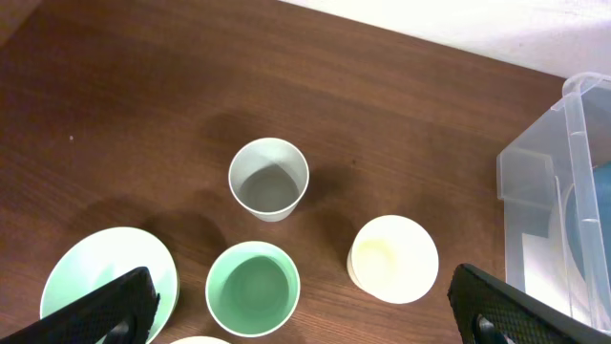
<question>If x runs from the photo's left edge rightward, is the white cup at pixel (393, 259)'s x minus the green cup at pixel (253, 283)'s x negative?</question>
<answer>no</answer>
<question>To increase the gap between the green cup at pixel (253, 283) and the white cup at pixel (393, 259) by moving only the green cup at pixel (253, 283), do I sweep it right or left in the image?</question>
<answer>left</answer>
